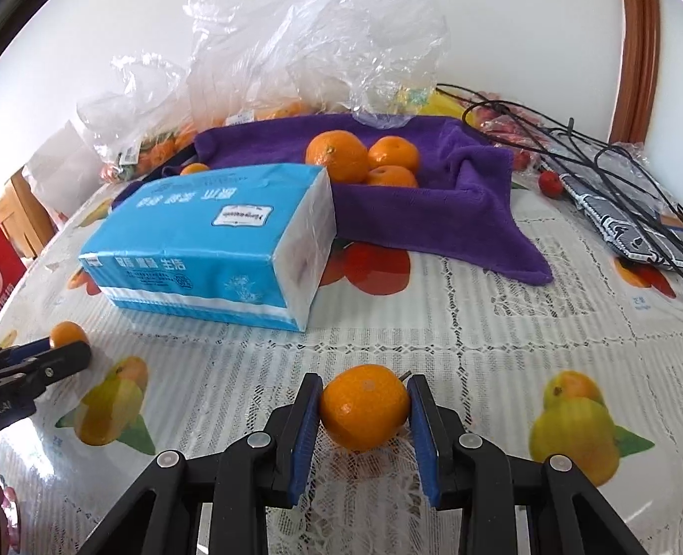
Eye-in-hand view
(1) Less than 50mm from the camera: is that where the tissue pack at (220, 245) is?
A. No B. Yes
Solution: A. No
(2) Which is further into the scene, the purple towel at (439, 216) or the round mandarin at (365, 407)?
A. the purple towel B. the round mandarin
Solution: A. the purple towel
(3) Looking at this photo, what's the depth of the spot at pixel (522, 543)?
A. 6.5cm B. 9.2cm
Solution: A. 6.5cm
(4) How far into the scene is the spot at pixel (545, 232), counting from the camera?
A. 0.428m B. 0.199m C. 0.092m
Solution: B. 0.199m
